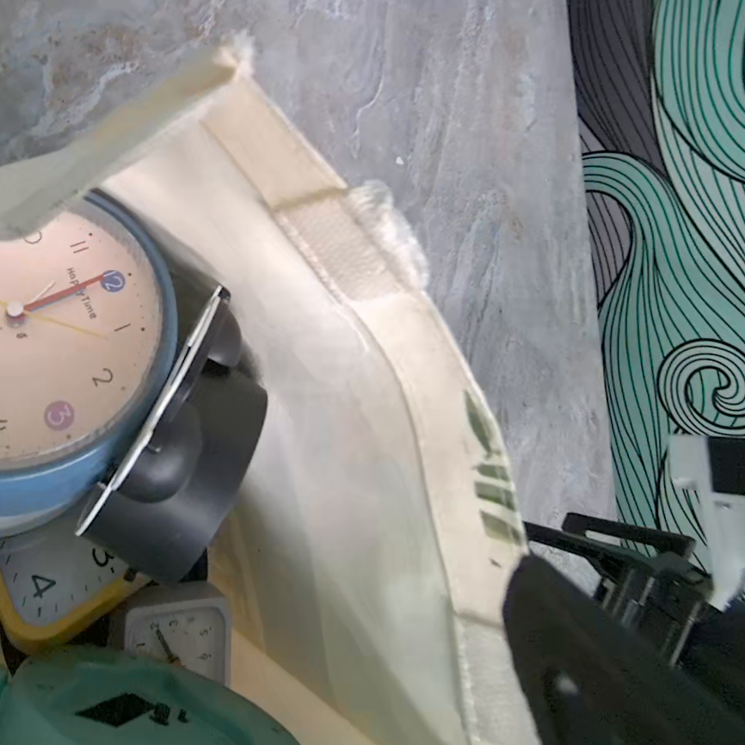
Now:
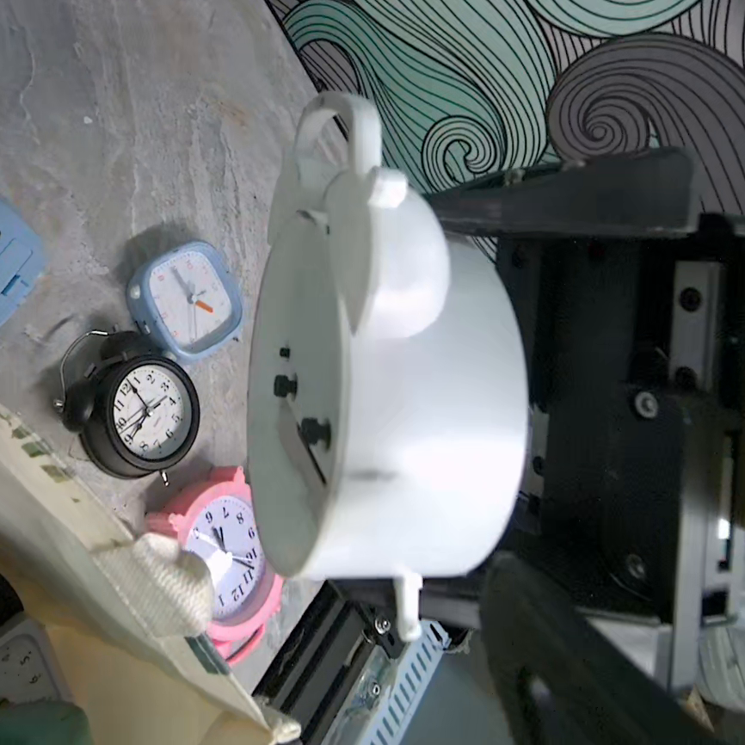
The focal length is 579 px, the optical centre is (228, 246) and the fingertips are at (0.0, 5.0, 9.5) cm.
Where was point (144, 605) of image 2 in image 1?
[494, 703]
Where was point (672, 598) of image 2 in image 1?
out of view
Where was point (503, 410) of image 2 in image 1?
out of view
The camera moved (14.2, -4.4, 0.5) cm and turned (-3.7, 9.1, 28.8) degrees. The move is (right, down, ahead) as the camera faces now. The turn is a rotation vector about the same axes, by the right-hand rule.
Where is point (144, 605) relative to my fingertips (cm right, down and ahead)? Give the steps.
In image 1: (494, 703)
Lens distortion: small
Corrected for the turn = (494, 703) rotated by (3.7, -9.1, -28.8) degrees = (538, 475)
Parallax in x = 538 − 144 = 394 px
Pixels from centre = 538 − 228 = 310 px
Depth = (focal length × move right − pixels from centre × move ahead) / parallax = (579 × 14.2 − 310 × 0.5) / 394 = (8221.8 − 155) / 394 = 8066.8 / 394 = 20.5 cm
Right of the camera ≈ -3.0 cm
Down from the camera ≈ 11.9 cm
From the fingertips = (right, down, depth) − fingertips = (-3.0, 11.9, 20.5) − (0.0, 5.0, 9.5) = (-3.0, 6.9, 11.0) cm
Would the fingertips close on that exact spot? no
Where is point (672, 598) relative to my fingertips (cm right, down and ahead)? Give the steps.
In image 1: out of view, so can't triangulate
Depth by eye ≈ 14.9 cm
Right of the camera ≈ 11.5 cm
Down from the camera ≈ 8.5 cm
From the fingertips = (right, down, depth) − fingertips = (11.5, 8.5, 14.9) − (0.0, 5.0, 9.5) = (11.5, 3.5, 5.4) cm
Would the fingertips close on that exact spot? no
